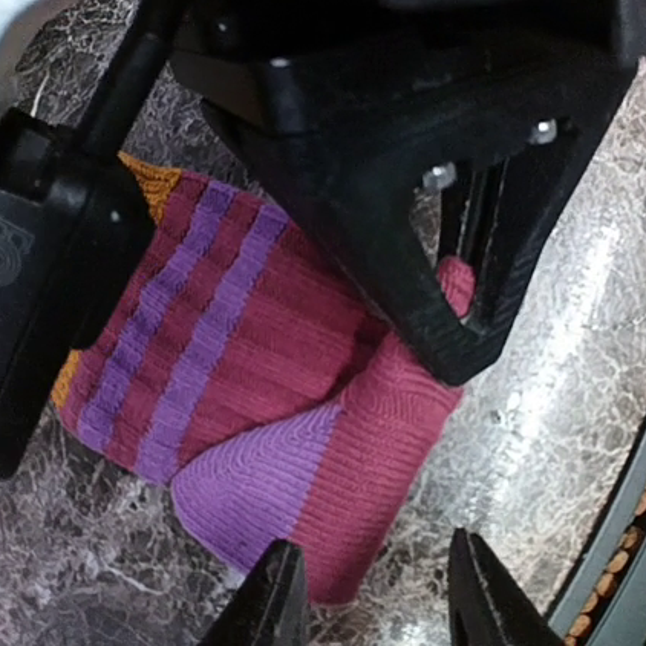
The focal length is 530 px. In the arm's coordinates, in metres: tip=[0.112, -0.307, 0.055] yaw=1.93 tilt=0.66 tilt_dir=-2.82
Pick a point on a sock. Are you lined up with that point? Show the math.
Sock: at (236, 331)
Spot straight below the gripper: (373, 531)
Error right in the image ≈ -0.034 m
Error up in the image ≈ 0.048 m
Image right, in the arm's axes = (cos(yaw), sin(yaw)) = (cos(1.93), sin(1.93)) = (-0.352, 0.936)
Image up, in the arm's axes = (-sin(yaw), cos(yaw)) = (-0.936, -0.352)
Move = error right × image right + error up × image up = -0.034 × (-0.352, 0.936) + 0.048 × (-0.936, -0.352) = (-0.033, -0.049) m
New position = tip + move = (0.112, -0.307) + (-0.033, -0.049) = (0.079, -0.356) m
Length of the move = √((-0.033)² + (-0.049)²) = 0.059 m
Lined up (within 0.02 m)? 0.059 ≥ 0.02, so no
